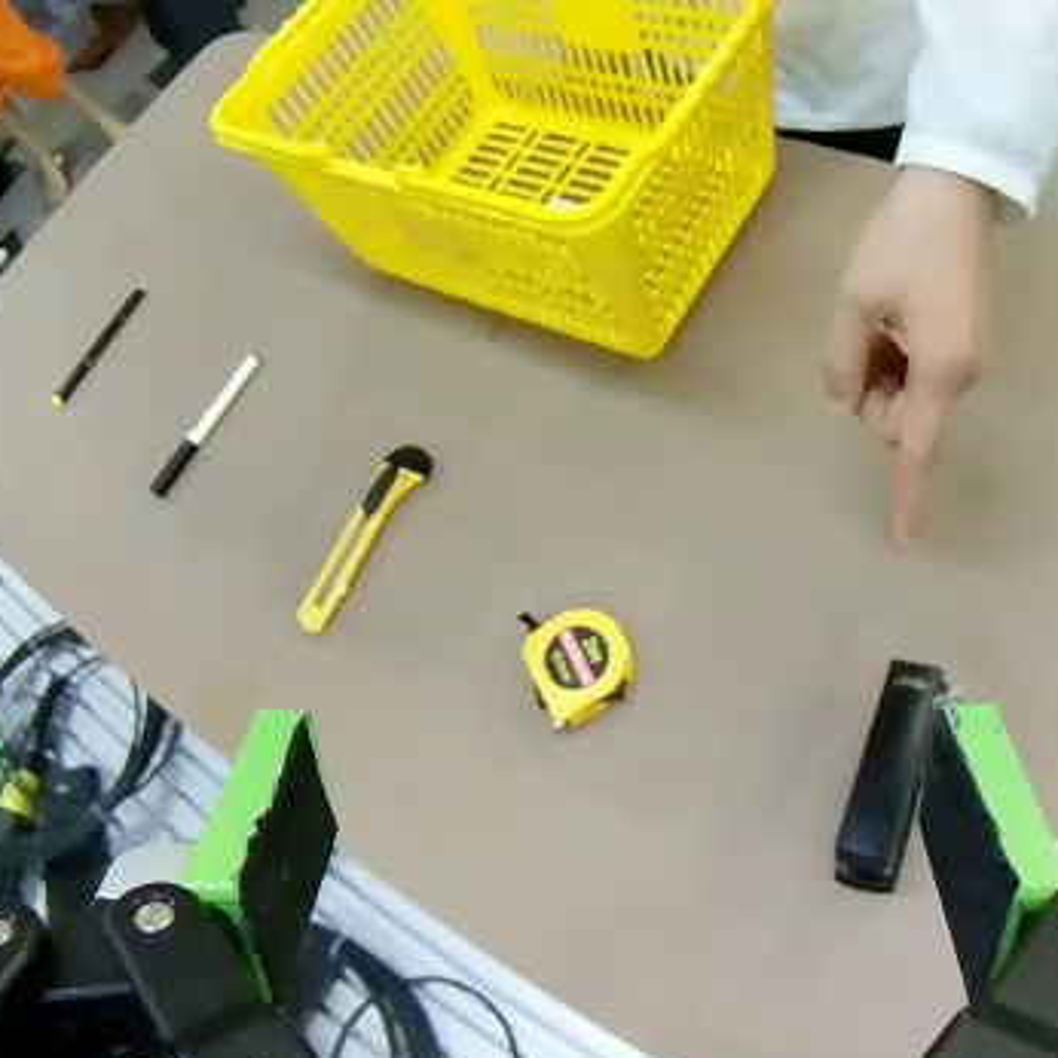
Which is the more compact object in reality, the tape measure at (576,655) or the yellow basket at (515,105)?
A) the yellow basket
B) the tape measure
B
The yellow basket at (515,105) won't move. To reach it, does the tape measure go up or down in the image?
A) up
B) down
A
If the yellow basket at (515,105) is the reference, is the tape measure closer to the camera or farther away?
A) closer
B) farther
A
